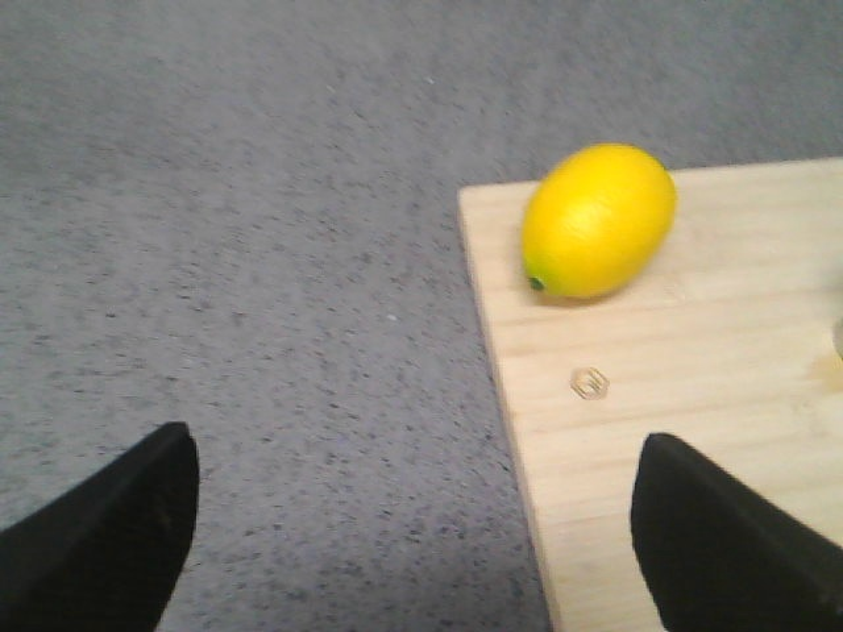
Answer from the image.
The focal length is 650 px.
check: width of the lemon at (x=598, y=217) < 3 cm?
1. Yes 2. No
2
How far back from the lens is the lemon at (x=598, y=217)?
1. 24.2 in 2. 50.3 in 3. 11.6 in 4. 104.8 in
3
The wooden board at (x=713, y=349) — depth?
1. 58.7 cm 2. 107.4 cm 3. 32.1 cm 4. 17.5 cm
3
